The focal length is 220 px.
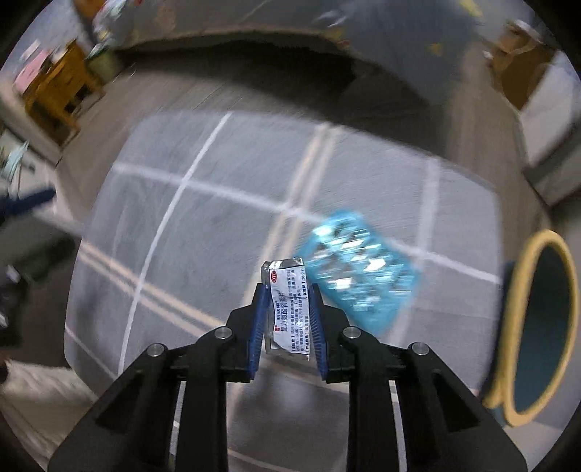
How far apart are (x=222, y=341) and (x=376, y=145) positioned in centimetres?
22.9

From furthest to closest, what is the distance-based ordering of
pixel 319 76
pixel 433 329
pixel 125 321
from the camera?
pixel 319 76, pixel 125 321, pixel 433 329

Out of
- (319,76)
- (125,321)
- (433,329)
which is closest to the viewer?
(433,329)

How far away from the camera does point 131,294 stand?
189 millimetres

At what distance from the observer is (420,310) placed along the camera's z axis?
0.536ft

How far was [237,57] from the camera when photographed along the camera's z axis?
0.650m

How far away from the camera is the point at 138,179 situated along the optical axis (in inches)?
9.01

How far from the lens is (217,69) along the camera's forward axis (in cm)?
63.5

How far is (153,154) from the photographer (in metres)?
0.237

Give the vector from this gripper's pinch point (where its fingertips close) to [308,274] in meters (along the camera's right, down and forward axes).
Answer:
(0.016, -0.007, 0.049)

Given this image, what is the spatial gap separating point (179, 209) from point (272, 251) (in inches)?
4.30

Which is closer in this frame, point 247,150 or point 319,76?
point 247,150

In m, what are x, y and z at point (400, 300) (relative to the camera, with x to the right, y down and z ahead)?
(0.093, 0.051, 0.161)

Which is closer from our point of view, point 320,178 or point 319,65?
point 320,178

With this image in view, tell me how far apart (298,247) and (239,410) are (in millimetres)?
160

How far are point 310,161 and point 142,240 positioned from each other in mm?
197

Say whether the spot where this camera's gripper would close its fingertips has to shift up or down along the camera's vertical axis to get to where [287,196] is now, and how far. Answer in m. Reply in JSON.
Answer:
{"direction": "up", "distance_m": 0.075}

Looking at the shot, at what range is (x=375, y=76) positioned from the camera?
15.02 inches

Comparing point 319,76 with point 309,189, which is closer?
point 309,189

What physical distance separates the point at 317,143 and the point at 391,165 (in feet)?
0.264

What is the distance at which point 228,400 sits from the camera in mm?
156

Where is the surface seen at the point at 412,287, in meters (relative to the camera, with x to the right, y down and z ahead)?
(0.106, 0.042, 0.164)

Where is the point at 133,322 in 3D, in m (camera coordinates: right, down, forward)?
(-0.161, 0.089, 0.180)

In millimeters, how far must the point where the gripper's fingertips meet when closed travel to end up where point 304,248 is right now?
65

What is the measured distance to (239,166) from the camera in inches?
8.65

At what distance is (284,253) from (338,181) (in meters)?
0.086

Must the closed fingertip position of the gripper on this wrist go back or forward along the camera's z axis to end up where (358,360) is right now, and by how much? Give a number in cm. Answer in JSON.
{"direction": "back", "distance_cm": 6.9}
